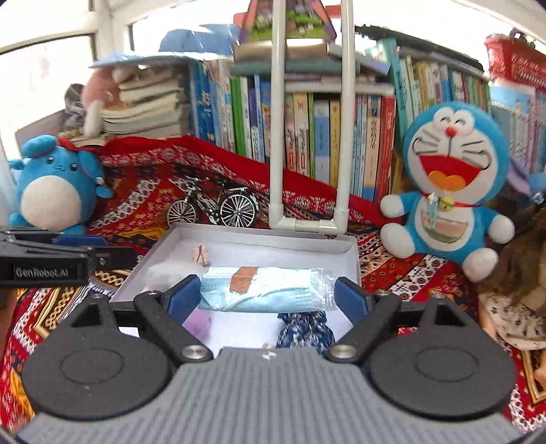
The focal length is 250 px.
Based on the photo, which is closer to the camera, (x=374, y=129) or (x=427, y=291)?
(x=427, y=291)

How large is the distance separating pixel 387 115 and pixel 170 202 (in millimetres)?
415

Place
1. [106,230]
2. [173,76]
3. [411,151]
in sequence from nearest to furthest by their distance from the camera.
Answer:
[411,151]
[173,76]
[106,230]

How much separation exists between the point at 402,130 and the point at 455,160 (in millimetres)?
131

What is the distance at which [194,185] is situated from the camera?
455 mm

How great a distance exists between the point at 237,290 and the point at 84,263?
0.324ft

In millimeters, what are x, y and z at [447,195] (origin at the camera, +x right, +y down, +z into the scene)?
(241, -31, 285)

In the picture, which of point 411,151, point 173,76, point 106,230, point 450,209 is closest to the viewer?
point 450,209

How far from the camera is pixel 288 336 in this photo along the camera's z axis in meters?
0.227

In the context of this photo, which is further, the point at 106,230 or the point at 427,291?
the point at 106,230

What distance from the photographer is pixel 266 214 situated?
0.438m

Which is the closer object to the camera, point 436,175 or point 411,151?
point 436,175

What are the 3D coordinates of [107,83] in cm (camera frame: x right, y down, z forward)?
(-33.9, -28.0, 39.2)

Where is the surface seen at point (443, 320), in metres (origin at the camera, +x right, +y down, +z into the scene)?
(0.062, 0.036, 0.069)

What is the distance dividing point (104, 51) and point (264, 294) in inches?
33.28

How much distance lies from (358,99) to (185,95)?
0.293 m

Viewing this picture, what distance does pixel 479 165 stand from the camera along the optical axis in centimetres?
23.6

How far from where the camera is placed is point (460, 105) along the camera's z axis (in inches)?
9.92

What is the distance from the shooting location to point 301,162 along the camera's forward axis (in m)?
0.452

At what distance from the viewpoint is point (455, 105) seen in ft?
0.844

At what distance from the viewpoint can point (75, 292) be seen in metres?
0.313

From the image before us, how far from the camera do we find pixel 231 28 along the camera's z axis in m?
0.471

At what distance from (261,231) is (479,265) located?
1.074 feet
